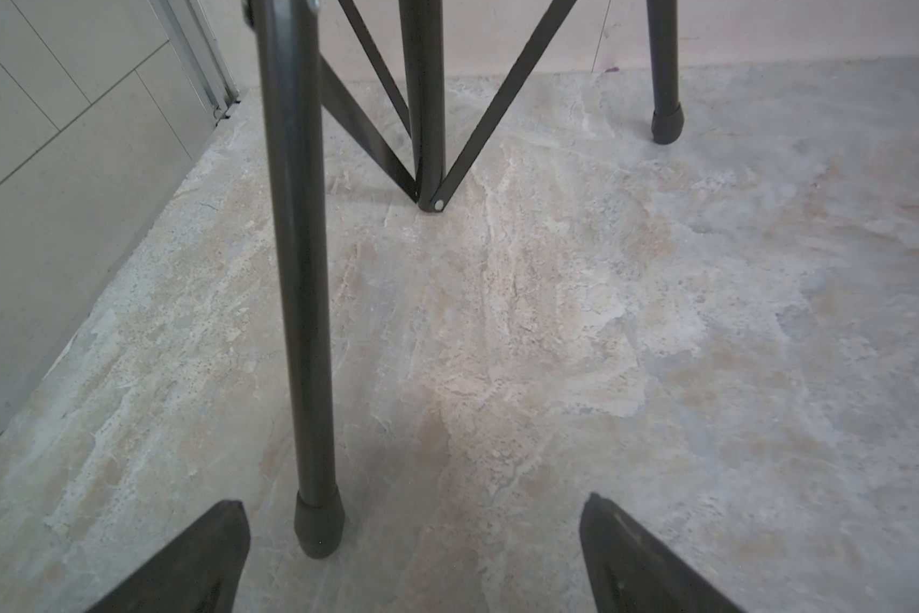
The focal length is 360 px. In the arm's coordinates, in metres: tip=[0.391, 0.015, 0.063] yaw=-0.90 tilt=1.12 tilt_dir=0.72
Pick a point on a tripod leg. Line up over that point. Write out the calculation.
Tripod leg: pixel (302, 330)
Spot straight below the gripper: (430, 538)
Error right in the image: about -0.028 m
Error up in the image: about 0.036 m
Image right, in the arm's axes = (cos(yaw), sin(yaw)) = (cos(-0.90), sin(-0.90)) = (0.622, -0.783)
Image up, in the arm's axes = (-sin(yaw), cos(yaw)) = (0.783, 0.622)
Move = error right * image right + error up * image up = -0.028 * (0.622, -0.783) + 0.036 * (0.783, 0.622) = (0.011, 0.044) m
Goal = tip + move = (0.391, 0.015) + (0.011, 0.044) = (0.402, 0.059) m
Distance to move = sqrt(0.011^2 + 0.044^2) = 0.045 m
Already lined up (within 0.02 m)? 0.045 >= 0.02, so no
